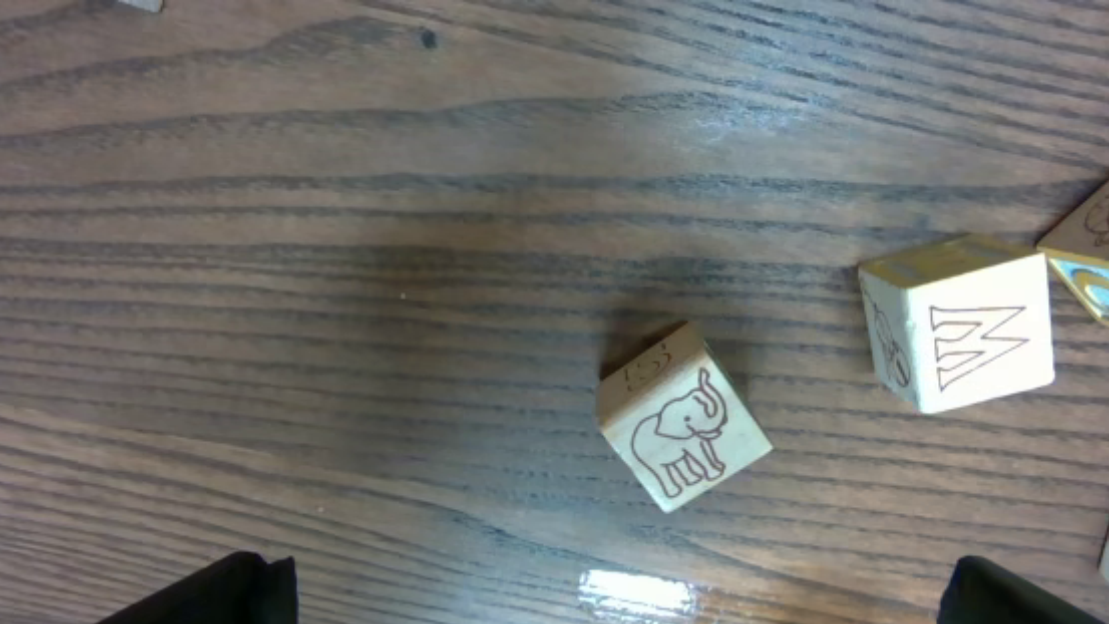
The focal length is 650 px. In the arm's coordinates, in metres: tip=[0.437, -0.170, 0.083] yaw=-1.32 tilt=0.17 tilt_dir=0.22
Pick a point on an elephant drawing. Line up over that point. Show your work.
Elephant drawing: at (674, 434)
Going straight down, the gripper lands at: (589, 394)
Error right in the picture ≈ 0.020 m
Error up in the picture ≈ 0.002 m
Picture right, in the arm's axes = (cos(yaw), sin(yaw)) = (cos(-1.32), sin(-1.32)) = (0.248, -0.969)
Picture up, in the arm's axes = (-sin(yaw), cos(yaw)) = (0.969, 0.248)
Move = error right × picture right + error up × picture up = 0.020 × (0.248, -0.969) + 0.002 × (0.969, 0.248) = (0.007, -0.019) m
Goal = tip + move = (0.437, -0.170) + (0.007, -0.019) = (0.444, -0.189) m
Length of the move = √(0.007² + (-0.019)²) = 0.02025 m
Already lined up (within 0.02 m)? 0.02025 ≥ 0.02, so no
